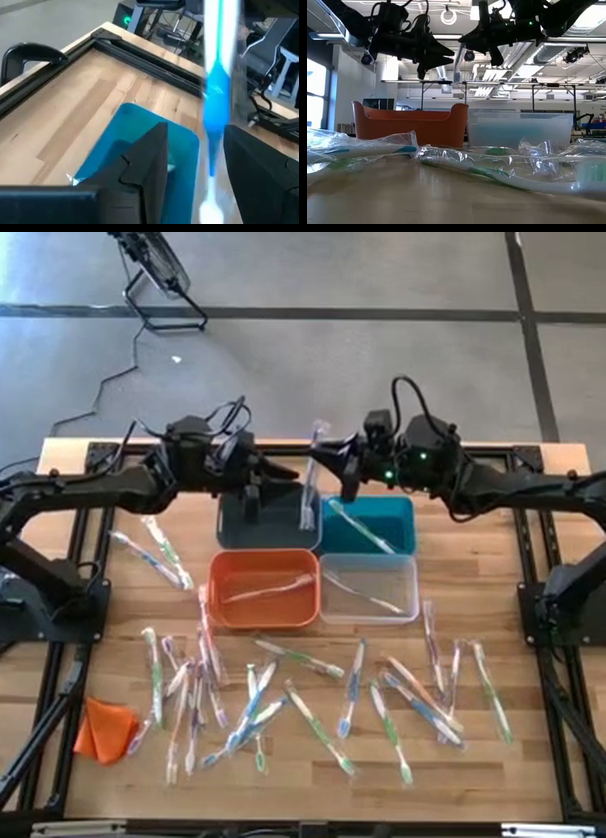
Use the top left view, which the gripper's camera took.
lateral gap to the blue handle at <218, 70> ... right by 0.4 inches
